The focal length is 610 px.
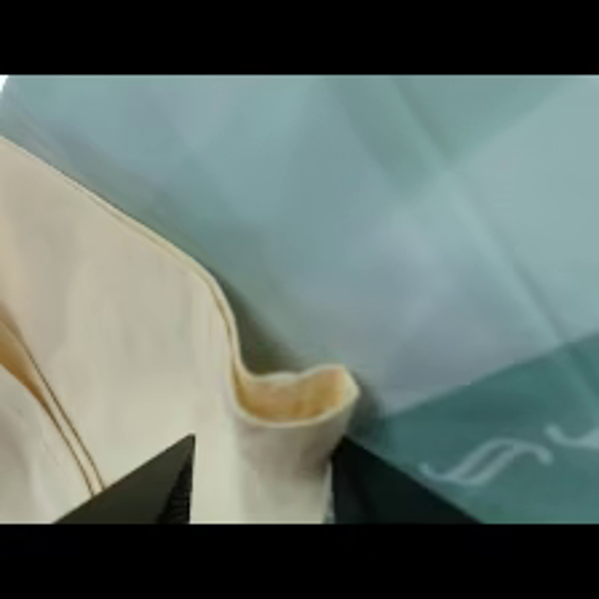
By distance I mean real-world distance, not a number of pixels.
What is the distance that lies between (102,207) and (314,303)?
79 millimetres

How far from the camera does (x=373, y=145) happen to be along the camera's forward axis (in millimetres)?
139

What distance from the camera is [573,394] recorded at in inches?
5.62

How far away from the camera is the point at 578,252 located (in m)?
0.127

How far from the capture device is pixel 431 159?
13.4 centimetres

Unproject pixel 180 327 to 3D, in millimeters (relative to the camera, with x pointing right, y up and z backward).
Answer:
(-26, 2, -199)

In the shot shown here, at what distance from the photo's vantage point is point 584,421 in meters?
0.145

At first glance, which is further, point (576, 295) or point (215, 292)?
point (215, 292)

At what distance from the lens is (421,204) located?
14.0 centimetres

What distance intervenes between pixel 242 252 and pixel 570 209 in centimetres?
8.3

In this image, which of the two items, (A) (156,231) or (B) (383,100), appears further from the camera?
(A) (156,231)

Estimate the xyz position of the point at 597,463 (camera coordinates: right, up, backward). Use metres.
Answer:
(0.081, -0.032, -0.148)

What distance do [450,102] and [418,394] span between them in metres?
0.072

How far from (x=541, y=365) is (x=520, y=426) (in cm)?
1.7

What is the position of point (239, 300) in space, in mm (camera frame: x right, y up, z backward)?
(-6, 9, -180)

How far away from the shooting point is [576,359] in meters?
0.138

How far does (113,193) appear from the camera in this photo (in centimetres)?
19.0

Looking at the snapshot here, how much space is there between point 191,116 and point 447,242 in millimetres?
73

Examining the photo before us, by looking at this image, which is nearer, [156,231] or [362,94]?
[362,94]

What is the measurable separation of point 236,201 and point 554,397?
9.4 cm

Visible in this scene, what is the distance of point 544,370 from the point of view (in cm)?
14.4
